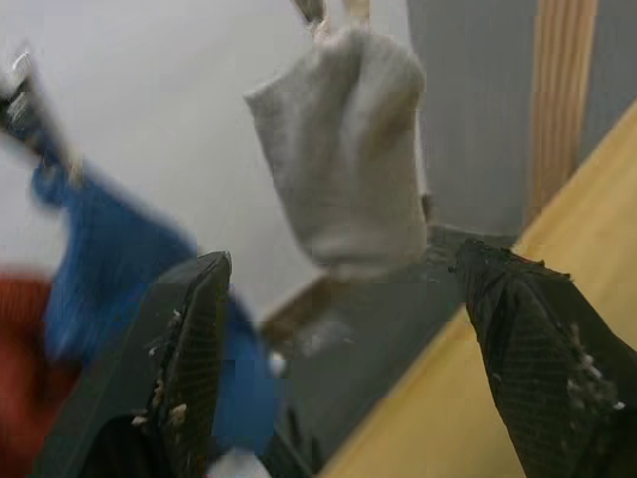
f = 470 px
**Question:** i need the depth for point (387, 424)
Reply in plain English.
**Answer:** Point (387, 424) sits 24.5 cm from the camera.

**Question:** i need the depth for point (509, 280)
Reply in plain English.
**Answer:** Point (509, 280) sits 8.1 cm from the camera.

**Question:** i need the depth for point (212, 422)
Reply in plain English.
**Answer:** Point (212, 422) sits 8.2 cm from the camera.

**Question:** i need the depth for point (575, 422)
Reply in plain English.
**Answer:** Point (575, 422) sits 6.5 cm from the camera.

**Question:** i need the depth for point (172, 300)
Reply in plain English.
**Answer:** Point (172, 300) sits 7.4 cm from the camera.

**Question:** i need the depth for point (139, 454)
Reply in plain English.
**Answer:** Point (139, 454) sits 6.0 cm from the camera.

